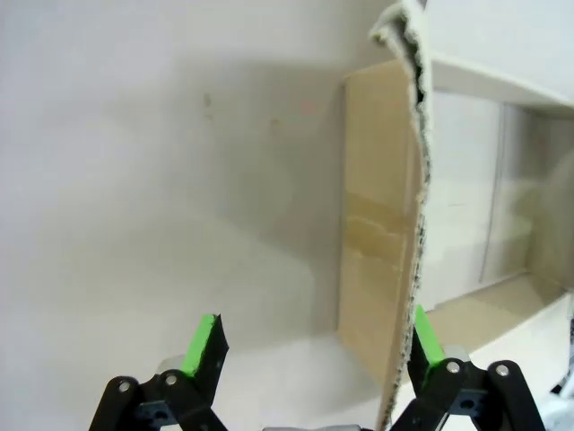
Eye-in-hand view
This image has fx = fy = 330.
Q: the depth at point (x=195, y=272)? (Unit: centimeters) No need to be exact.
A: It's about 27 cm away.
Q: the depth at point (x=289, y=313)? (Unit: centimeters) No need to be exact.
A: It's about 30 cm away.
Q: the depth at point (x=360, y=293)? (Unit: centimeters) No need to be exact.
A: It's about 26 cm away.
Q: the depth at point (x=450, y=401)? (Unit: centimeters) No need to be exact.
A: It's about 7 cm away.
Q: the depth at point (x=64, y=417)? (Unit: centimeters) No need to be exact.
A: It's about 25 cm away.
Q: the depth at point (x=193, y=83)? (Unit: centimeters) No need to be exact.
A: It's about 23 cm away.
